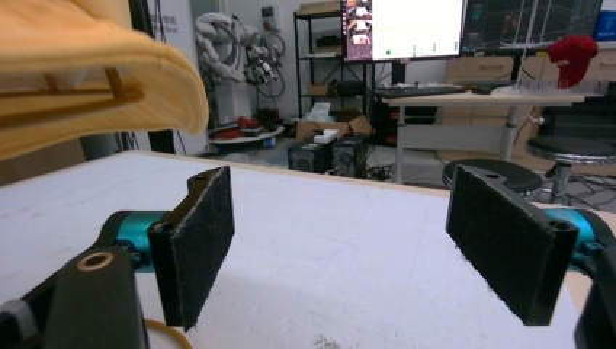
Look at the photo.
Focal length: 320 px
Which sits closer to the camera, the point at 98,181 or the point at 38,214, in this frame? point at 38,214
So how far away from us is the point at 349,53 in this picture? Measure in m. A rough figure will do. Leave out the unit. 1.75
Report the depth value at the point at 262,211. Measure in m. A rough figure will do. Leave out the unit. 0.43
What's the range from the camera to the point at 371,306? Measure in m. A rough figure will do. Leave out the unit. 0.26
